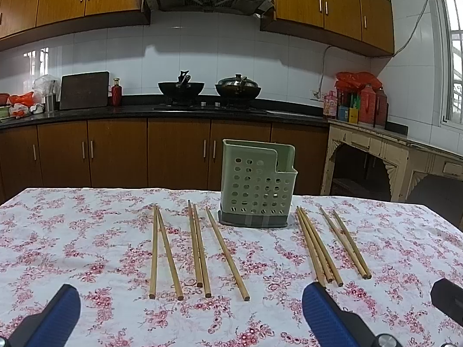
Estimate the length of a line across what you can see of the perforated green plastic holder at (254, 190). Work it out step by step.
Actual span ~ 13.0 cm
Edges: (221, 182), (294, 187)
Span in the image = sqrt((294 - 221)**2 + (187 - 182)**2) = 73 px
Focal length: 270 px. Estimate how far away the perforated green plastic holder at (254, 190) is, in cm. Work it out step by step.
Distance from the camera = focal length * actual span / span in the image = 270 * 13.0 / 73 = 48.1 cm
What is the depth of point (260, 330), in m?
0.257
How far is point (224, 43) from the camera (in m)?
1.818
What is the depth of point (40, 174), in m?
1.620
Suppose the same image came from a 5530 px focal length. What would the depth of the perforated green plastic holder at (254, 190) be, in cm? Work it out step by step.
Distance from the camera = focal length * actual span / span in the image = 5530 * 13.0 / 73 = 984.8 cm
